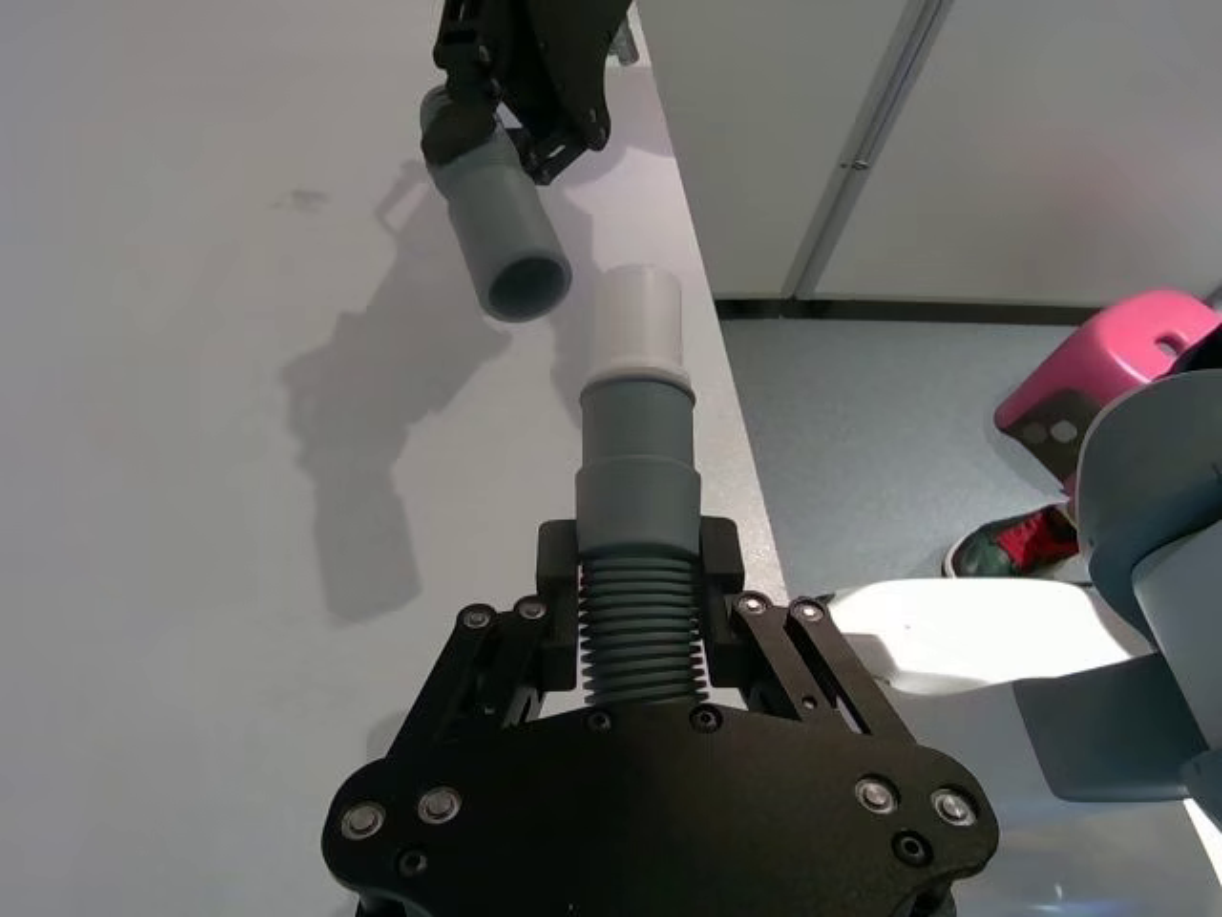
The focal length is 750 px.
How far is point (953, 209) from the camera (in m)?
1.397
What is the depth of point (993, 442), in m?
1.515
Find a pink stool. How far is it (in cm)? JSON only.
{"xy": [1127, 365], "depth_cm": 130.9}
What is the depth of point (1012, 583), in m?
0.931
